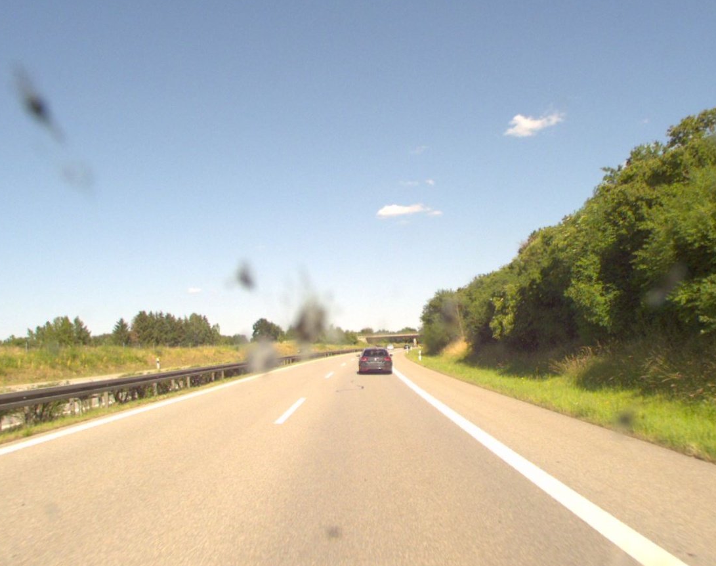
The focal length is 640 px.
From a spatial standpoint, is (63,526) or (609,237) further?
(609,237)

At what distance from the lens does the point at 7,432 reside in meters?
11.9

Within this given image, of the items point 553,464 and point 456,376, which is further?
point 456,376

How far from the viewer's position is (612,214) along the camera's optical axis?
24440 millimetres

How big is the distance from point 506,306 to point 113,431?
2888cm

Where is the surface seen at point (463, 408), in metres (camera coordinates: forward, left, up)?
(14.95, -2.46, -2.96)

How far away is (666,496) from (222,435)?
6.83 m

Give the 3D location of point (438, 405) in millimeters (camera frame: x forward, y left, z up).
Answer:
(15680, -1963, -3043)

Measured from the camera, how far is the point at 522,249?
150ft

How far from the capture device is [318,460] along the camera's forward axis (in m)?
8.17

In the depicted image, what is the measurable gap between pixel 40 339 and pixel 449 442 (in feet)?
163

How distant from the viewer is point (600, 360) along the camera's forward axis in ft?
72.9

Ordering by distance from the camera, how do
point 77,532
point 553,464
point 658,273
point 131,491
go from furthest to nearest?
point 658,273 > point 553,464 > point 131,491 > point 77,532

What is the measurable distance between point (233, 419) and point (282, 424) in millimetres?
1504

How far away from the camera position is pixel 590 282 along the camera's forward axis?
77.9 ft

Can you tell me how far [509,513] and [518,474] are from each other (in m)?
1.82

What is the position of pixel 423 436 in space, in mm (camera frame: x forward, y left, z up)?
(10504, -1078, -2552)

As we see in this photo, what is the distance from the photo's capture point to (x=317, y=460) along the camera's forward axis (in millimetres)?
8255

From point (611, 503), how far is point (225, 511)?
3536 millimetres

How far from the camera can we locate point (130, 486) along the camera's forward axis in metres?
6.61

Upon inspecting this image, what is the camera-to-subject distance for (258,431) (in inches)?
433

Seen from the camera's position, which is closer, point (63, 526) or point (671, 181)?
point (63, 526)

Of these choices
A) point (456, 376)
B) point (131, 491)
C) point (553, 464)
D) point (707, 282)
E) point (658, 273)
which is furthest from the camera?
point (456, 376)
